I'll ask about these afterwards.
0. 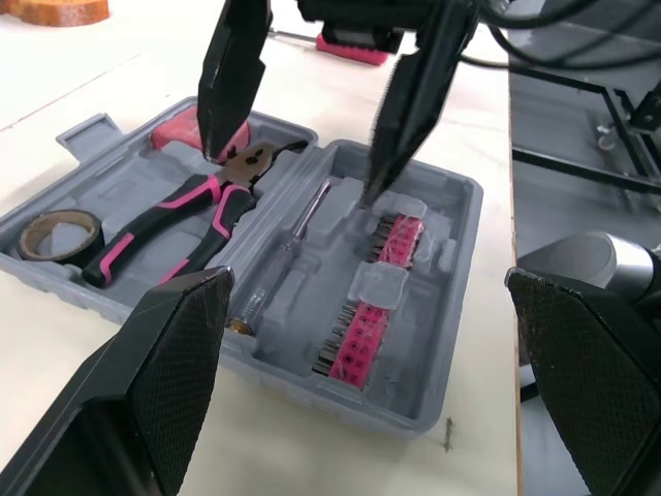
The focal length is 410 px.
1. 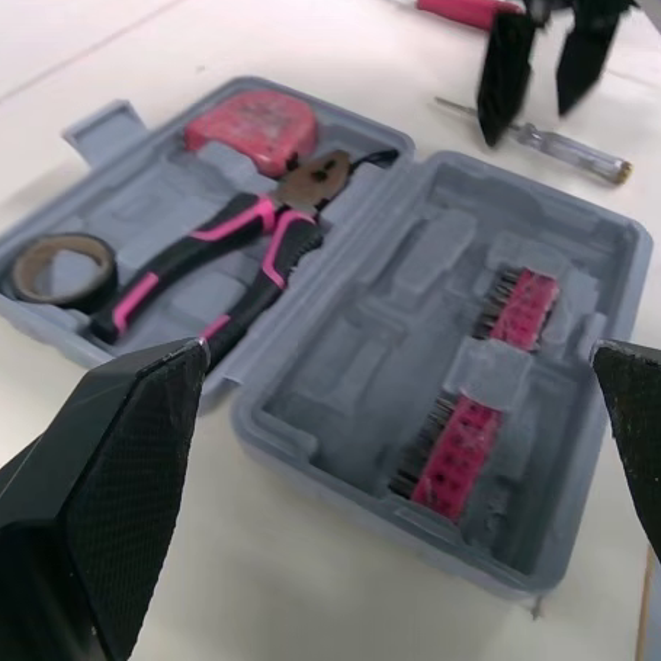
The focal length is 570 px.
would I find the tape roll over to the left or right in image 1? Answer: left
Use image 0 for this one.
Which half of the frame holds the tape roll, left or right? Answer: left
